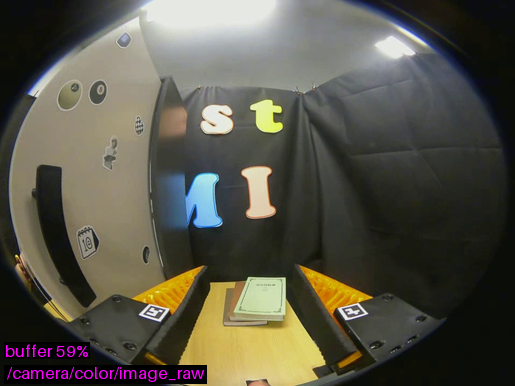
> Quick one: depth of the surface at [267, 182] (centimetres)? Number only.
87.9
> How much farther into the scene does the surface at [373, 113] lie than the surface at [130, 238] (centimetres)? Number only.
33.5
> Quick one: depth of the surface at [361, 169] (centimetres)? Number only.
64.5
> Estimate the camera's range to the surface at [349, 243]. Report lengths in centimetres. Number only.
67.9
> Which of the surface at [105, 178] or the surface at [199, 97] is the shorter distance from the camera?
surface at [105, 178]
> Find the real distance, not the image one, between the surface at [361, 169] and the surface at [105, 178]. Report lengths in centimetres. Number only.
83.5
